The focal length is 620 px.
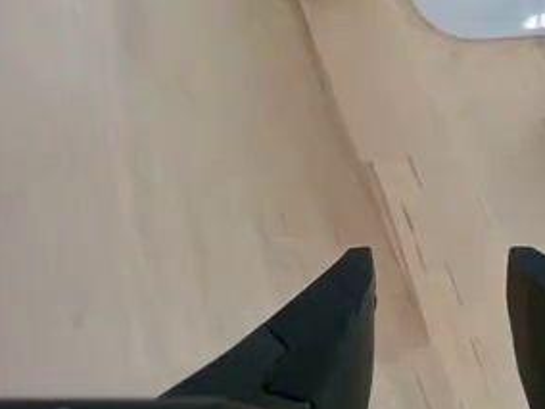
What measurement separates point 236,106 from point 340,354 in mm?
181

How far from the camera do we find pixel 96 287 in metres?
0.199

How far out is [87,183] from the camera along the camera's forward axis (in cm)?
21.6

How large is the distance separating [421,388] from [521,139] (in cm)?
12.1

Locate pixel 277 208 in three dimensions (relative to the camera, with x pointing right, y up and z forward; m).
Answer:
(0.003, -0.001, 0.221)

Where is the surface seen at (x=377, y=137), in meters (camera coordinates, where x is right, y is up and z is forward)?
(0.042, 0.027, 0.243)

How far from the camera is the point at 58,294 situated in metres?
0.197

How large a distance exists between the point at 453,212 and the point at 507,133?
2.05 inches

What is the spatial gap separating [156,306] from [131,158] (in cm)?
5.4

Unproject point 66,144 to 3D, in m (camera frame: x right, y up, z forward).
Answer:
(-0.067, 0.020, 0.222)

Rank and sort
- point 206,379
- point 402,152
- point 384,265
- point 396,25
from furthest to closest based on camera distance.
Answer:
point 396,25
point 402,152
point 384,265
point 206,379

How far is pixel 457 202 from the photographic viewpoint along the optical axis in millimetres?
233

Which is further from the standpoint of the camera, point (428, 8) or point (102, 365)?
point (428, 8)

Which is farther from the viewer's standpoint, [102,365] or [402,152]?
[402,152]

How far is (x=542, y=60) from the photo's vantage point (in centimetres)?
28.2

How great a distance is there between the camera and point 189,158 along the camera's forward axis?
8.91 inches

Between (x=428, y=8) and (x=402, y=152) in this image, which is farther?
(x=428, y=8)

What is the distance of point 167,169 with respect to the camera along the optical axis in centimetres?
22.3

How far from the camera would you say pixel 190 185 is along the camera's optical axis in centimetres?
22.1

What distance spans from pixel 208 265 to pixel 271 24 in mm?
114

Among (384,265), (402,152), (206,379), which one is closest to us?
(206,379)

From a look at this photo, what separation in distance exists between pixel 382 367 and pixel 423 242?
0.049 m

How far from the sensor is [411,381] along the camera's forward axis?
19.7 centimetres
